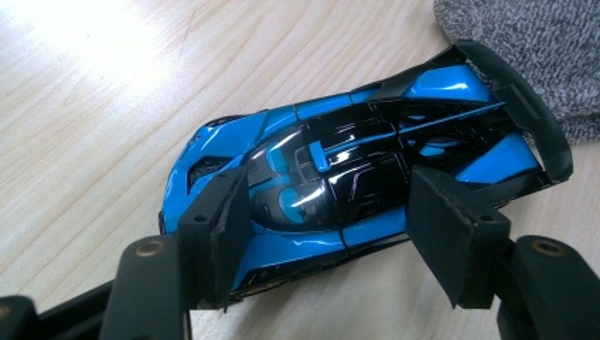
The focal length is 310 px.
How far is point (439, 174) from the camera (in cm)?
8.5
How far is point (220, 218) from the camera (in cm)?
7.2
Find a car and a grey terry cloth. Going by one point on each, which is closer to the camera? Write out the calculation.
Car: at (327, 152), depth ≈ 9.3 cm
Grey terry cloth: at (541, 33), depth ≈ 17.3 cm
Depths: 9.3 < 17.3
Closer: car
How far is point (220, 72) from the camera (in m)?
0.17
